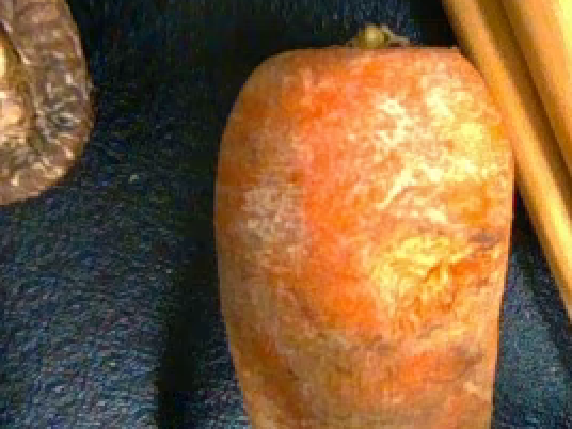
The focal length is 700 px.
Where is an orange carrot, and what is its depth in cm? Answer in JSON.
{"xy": [363, 199], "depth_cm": 6.0}
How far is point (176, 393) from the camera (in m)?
0.100
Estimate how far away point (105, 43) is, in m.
0.086
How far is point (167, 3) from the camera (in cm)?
8.5
